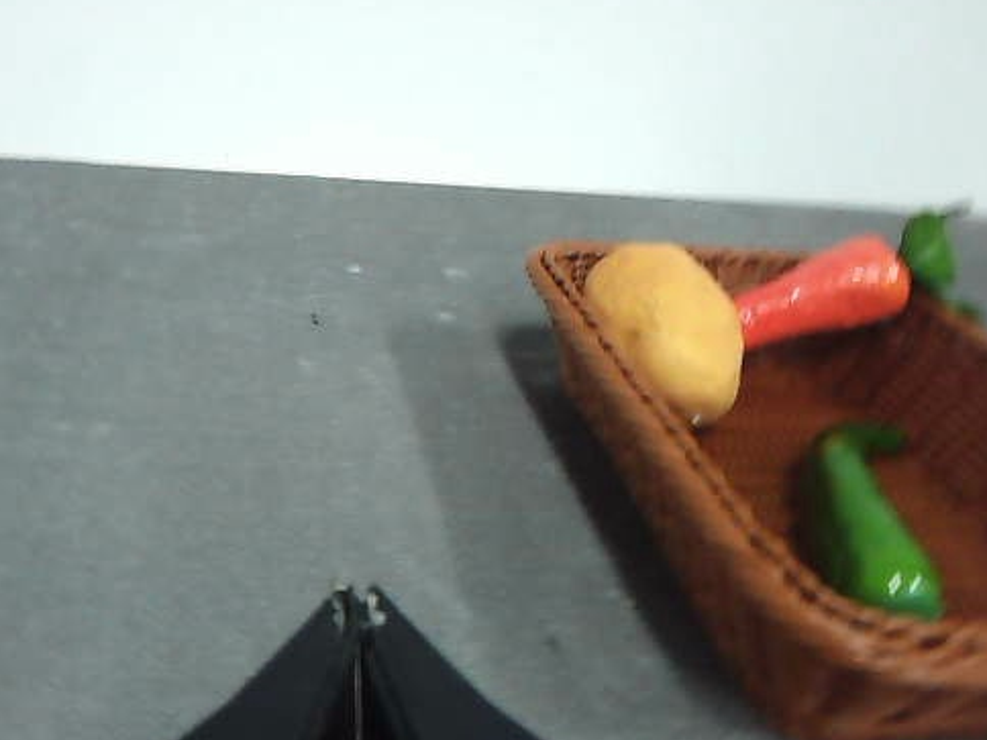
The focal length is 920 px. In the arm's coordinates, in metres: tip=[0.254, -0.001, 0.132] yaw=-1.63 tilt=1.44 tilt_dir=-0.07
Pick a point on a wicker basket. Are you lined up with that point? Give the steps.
Wicker basket: pixel (751, 594)
Where the gripper would land if lowered straight down: below the picture
Offset right in the picture: about 0.112 m
Offset up in the picture: about 0.094 m
Picture right, in the arm's axes = (cos(yaw), sin(yaw)) = (cos(-1.63), sin(-1.63)) = (-0.059, -0.998)
Picture up, in the arm's axes = (-sin(yaw), cos(yaw)) = (0.998, -0.059)
Move = offset right * picture right + offset up * picture up = 0.112 * (-0.059, -0.998) + 0.094 * (0.998, -0.059) = (0.087, -0.117) m
Target = tip + move = (0.254, -0.001) + (0.087, -0.117) = (0.341, -0.118) m
Length of the move = sqrt(0.087^2 + (-0.117)^2) = 0.146 m
Lined up (within 0.02 m)? 0.146 >= 0.02, so no
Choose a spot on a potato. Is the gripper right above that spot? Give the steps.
Potato: pixel (669, 327)
Where the gripper would land if lowered straight down: below the picture
Offset right in the picture: about 0.132 m
Offset up in the picture: about 0.250 m
Picture right, in the arm's axes = (cos(yaw), sin(yaw)) = (cos(-1.63), sin(-1.63)) = (-0.059, -0.998)
Picture up, in the arm's axes = (-sin(yaw), cos(yaw)) = (0.998, -0.059)
Move = offset right * picture right + offset up * picture up = 0.132 * (-0.059, -0.998) + 0.250 * (0.998, -0.059) = (0.242, -0.146) m
Target = tip + move = (0.254, -0.001) + (0.242, -0.146) = (0.496, -0.147) m
Length of the move = sqrt(0.242^2 + (-0.146)^2) = 0.283 m
Lined up (within 0.02 m)? 0.283 >= 0.02, so no
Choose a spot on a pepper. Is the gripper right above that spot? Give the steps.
Pepper: pixel (865, 524)
Where the gripper would land if lowered straight down: below the picture
Offset right in the picture: about 0.178 m
Offset up in the picture: about 0.155 m
Picture right, in the arm's axes = (cos(yaw), sin(yaw)) = (cos(-1.63), sin(-1.63)) = (-0.059, -0.998)
Picture up, in the arm's axes = (-sin(yaw), cos(yaw)) = (0.998, -0.059)
Move = offset right * picture right + offset up * picture up = 0.178 * (-0.059, -0.998) + 0.155 * (0.998, -0.059) = (0.144, -0.187) m
Target = tip + move = (0.254, -0.001) + (0.144, -0.187) = (0.398, -0.188) m
Length of the move = sqrt(0.144^2 + (-0.187)^2) = 0.236 m
Lined up (within 0.02 m)? 0.236 >= 0.02, so no
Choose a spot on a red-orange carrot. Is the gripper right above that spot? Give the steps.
Red-orange carrot: pixel (818, 292)
Where the gripper would land if lowered straight down: below the picture
Offset right in the picture: about 0.222 m
Offset up in the picture: about 0.313 m
Picture right, in the arm's axes = (cos(yaw), sin(yaw)) = (cos(-1.63), sin(-1.63)) = (-0.059, -0.998)
Picture up, in the arm's axes = (-sin(yaw), cos(yaw)) = (0.998, -0.059)
Move = offset right * picture right + offset up * picture up = 0.222 * (-0.059, -0.998) + 0.313 * (0.998, -0.059) = (0.299, -0.240) m
Target = tip + move = (0.254, -0.001) + (0.299, -0.240) = (0.553, -0.241) m
Length of the move = sqrt(0.299^2 + (-0.240)^2) = 0.383 m
Lined up (within 0.02 m)? 0.383 >= 0.02, so no
